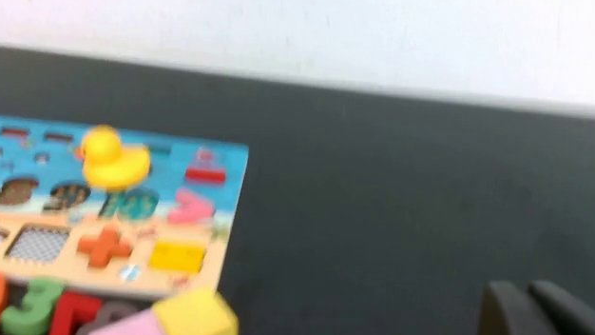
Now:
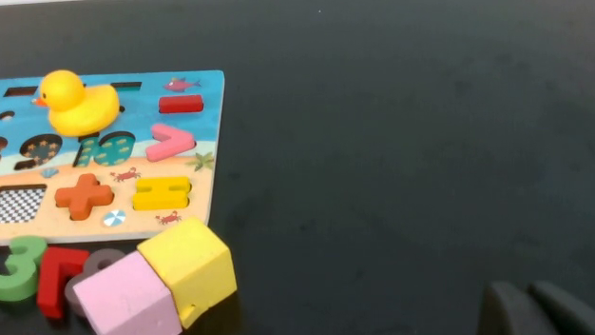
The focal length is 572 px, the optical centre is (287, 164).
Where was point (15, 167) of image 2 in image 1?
[43, 207]
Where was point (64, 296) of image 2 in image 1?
out of view
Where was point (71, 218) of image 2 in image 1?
[90, 265]
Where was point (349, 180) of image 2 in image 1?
[352, 273]
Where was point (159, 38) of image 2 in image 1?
[193, 108]
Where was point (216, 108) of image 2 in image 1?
[237, 182]
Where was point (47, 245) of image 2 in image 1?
[64, 288]
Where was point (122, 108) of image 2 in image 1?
[151, 169]
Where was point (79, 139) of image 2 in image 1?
[107, 190]
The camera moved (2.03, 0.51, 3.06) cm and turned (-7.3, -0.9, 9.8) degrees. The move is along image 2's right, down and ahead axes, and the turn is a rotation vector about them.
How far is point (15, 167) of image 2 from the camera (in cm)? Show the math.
In image 1: (43, 207)
Lens distortion: small
Without the rotation = (43, 207) rotated by (7.3, 0.9, -9.8) degrees = (59, 174)
Disparity in x = 59 - 15 = 44 px
Pixels from centre = 59 - 287 = -228 px
Depth = (focal length * move right - pixels from centre * move ahead) / disparity = (572 * 2.03 - (-228) * 3.06) / 44 = (1161.16 - (-697.68)) / 44 = 1858.84 / 44 = 42.2 cm
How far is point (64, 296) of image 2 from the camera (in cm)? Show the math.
In image 1: out of view, so can't triangulate
Depth by eye ≈ 33.1 cm
